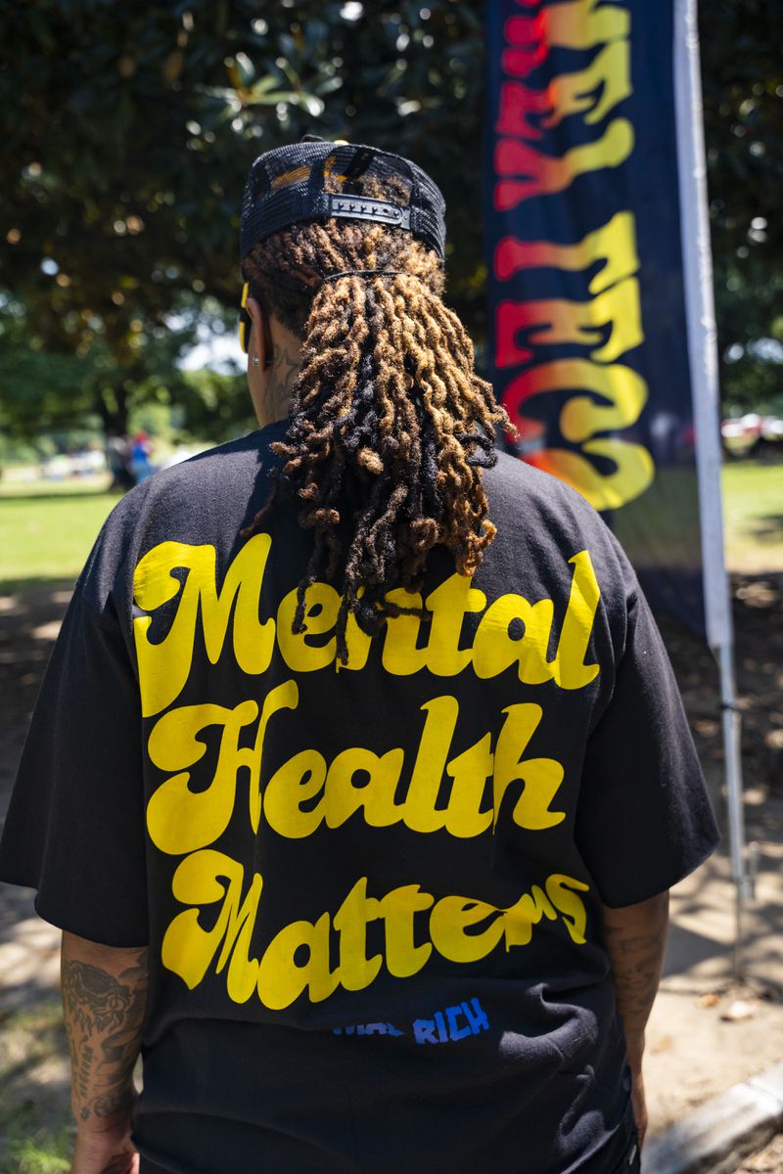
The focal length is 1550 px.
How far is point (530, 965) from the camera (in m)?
1.298
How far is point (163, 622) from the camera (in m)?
1.254
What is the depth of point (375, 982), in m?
1.261
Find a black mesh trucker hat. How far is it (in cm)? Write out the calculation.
Pixel: (339, 192)
Edges: (245, 189), (441, 196)
Size in the image = sqrt((441 - 245)**2 + (196 - 189)**2) = 196 px
Real size ~ 17.0 cm
Depth = focal length * real size / size in the image = 1550 * 17.0 / 196 = 134.4 cm
